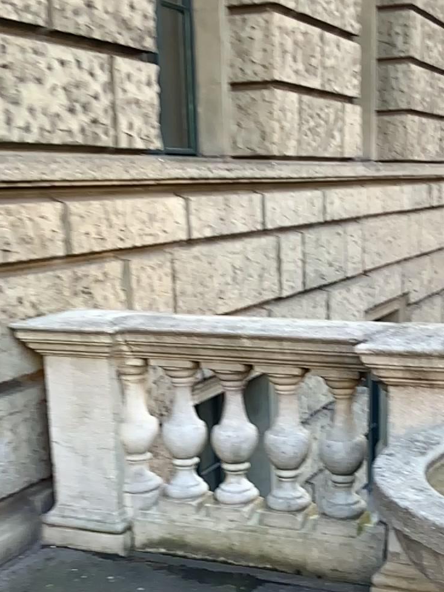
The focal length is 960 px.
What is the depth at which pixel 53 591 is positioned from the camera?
12.9 ft

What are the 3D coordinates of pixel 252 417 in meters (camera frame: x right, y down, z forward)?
(0.13, 0.52, 4.10)

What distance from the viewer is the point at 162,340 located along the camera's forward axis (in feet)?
13.6

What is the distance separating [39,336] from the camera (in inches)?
168

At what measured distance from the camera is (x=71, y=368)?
4.29 meters

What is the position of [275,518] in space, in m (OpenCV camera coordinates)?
(0.23, 0.95, 4.06)

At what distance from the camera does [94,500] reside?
4362mm

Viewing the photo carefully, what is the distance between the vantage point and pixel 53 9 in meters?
4.63

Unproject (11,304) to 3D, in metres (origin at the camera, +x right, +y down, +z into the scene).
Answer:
(-0.93, 0.04, 4.38)

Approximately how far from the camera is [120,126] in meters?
5.14

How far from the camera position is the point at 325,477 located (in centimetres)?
397

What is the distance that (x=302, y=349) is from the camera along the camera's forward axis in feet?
12.7
